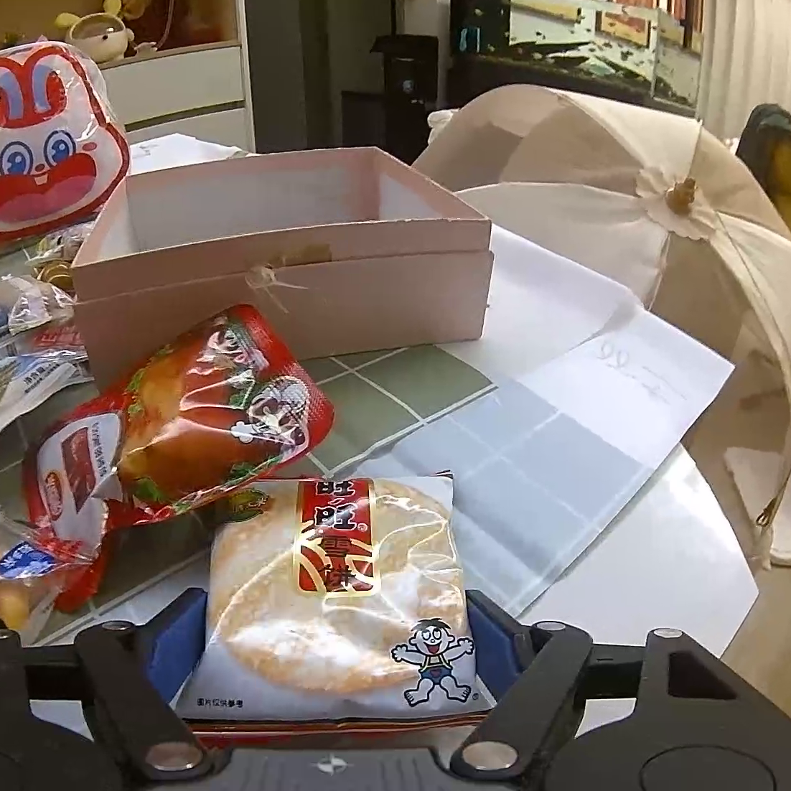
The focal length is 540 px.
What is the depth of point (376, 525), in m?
0.14
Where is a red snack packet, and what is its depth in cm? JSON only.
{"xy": [223, 406], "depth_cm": 17.9}
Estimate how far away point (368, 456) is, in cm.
21.2
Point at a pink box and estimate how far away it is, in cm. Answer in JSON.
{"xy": [354, 254], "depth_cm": 22.6}
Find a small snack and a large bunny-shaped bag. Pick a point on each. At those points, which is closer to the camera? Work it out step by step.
Small snack: pixel (334, 610), depth: about 12.7 cm
Large bunny-shaped bag: pixel (36, 153), depth: about 38.7 cm
Compare the depths: 12.7 < 38.7
Closer to the camera: small snack
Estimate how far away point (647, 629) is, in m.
0.15
